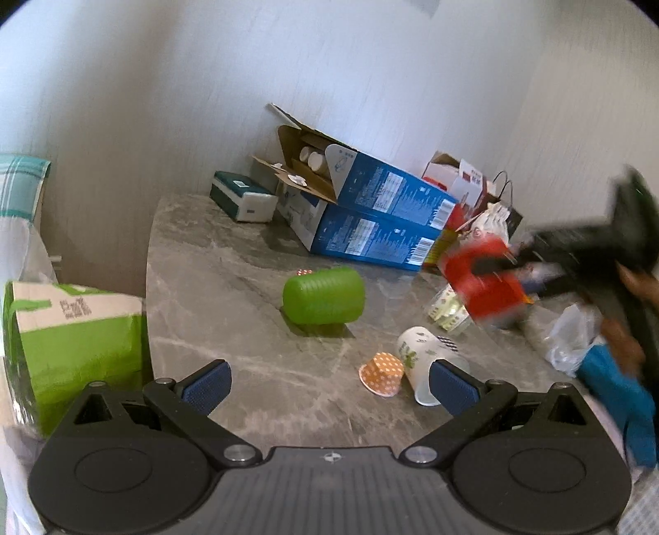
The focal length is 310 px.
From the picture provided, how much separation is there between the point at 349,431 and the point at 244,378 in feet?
0.359

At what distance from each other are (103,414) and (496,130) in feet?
4.315

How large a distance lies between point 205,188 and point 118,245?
0.832ft

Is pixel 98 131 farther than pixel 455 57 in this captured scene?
No

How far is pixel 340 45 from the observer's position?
56.3cm

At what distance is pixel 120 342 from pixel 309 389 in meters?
0.255

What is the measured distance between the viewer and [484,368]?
0.453 m

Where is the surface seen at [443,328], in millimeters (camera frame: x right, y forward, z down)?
(198, 508, 67)

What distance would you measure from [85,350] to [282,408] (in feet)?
0.833

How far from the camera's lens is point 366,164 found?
493 mm

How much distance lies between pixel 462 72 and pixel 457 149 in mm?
285

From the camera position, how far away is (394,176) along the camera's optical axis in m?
0.534

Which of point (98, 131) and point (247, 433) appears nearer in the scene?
point (247, 433)

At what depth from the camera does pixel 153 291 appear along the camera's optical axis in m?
0.314

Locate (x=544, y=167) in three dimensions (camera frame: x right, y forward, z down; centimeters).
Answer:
(82.6, 89.8, -47.2)

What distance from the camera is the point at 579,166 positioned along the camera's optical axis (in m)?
0.776

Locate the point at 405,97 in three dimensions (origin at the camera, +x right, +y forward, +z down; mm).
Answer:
(212, 722, -542)

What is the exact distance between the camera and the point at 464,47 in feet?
2.215

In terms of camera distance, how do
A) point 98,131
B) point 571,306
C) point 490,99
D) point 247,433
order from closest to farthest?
point 247,433 < point 98,131 < point 571,306 < point 490,99

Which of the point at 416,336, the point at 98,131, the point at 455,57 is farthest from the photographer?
the point at 455,57

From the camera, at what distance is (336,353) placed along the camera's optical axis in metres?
0.354

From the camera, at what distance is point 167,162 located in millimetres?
557

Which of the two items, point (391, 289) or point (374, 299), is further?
point (391, 289)
